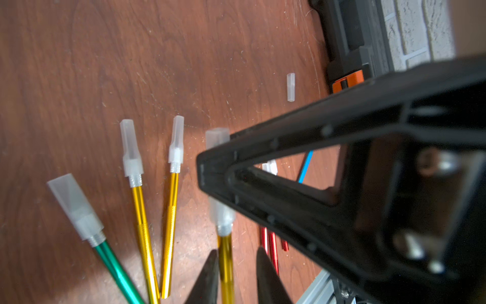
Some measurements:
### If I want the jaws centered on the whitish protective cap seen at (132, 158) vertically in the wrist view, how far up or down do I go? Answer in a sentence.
Seen from the wrist camera, the whitish protective cap seen at (132, 158) sits off the gripper axis vertically, at 2.9 centimeters up.

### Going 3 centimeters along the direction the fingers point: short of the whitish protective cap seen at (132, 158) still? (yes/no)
yes

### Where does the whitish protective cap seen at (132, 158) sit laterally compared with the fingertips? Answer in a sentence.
Measured left/right from the fingertips, the whitish protective cap seen at (132, 158) sits 8.0 centimeters to the left.

